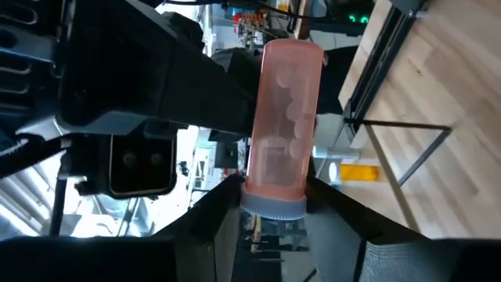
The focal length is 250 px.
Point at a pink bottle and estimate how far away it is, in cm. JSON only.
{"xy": [282, 128], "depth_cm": 9.4}
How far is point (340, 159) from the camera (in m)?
0.415
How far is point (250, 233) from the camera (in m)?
3.914
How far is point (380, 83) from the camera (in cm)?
63.2
